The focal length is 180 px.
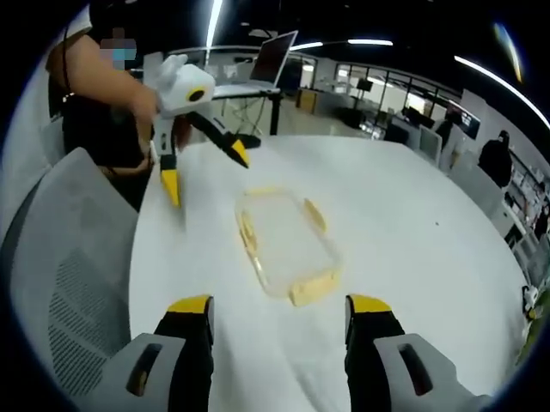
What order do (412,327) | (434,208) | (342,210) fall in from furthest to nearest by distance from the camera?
(434,208)
(342,210)
(412,327)

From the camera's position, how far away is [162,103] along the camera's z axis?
17.0 centimetres

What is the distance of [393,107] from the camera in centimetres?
362.2

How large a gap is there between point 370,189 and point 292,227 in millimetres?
238

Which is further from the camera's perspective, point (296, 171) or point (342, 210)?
point (296, 171)

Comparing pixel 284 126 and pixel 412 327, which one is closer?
pixel 412 327

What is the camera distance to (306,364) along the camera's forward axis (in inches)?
5.08

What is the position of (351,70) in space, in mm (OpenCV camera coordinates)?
(2141, -4112, 3821)

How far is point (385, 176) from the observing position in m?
0.454

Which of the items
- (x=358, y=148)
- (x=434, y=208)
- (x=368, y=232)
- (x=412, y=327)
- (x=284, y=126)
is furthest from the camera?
(x=284, y=126)

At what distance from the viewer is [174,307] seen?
0.080 meters

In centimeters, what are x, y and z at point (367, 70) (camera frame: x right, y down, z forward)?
(255.5, -401.3, 355.8)

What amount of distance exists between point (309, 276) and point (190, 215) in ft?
0.649

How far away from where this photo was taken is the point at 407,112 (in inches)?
124.99

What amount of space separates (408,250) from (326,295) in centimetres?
18.4

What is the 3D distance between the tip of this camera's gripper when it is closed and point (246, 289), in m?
0.083

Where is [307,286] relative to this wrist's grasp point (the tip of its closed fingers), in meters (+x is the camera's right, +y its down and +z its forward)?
(0.022, 0.031, 0.067)

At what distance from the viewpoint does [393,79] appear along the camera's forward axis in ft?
10.523

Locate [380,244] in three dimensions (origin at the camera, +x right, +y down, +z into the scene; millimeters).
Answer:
(166, 53, 258)

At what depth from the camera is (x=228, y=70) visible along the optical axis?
383.0cm

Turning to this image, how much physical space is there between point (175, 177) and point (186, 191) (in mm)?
102

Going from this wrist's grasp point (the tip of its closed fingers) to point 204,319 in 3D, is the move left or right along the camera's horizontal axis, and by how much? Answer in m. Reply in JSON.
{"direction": "left", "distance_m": 0.048}

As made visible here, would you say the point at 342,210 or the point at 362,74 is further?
the point at 362,74

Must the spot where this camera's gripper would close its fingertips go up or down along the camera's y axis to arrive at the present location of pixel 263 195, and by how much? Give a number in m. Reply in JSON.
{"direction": "up", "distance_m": 0.083}

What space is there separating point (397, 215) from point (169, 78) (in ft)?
1.495

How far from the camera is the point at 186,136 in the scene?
0.828 feet

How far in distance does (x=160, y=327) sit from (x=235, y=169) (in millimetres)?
347
